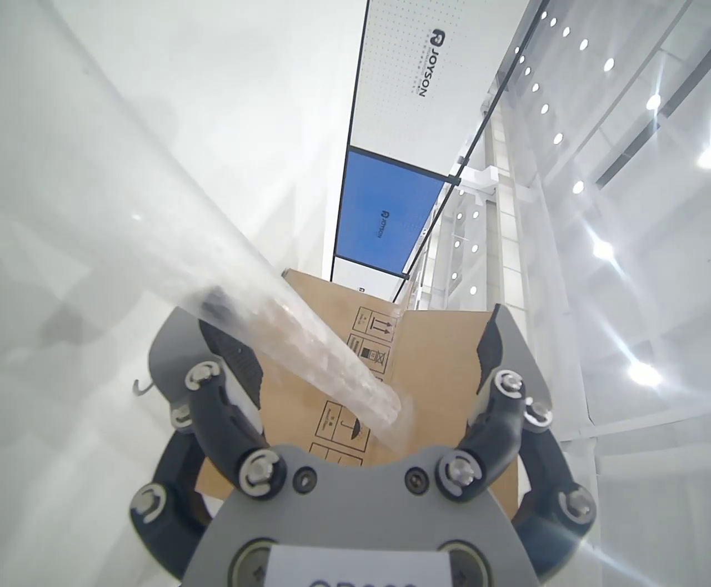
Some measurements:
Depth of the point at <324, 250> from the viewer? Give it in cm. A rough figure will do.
54cm.
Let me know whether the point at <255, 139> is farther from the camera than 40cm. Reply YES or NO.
NO.
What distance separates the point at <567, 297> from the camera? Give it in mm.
4332mm.
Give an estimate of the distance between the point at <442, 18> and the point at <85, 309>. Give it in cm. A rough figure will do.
236cm.
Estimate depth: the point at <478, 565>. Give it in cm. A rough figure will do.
5cm.
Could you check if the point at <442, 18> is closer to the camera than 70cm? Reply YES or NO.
NO.
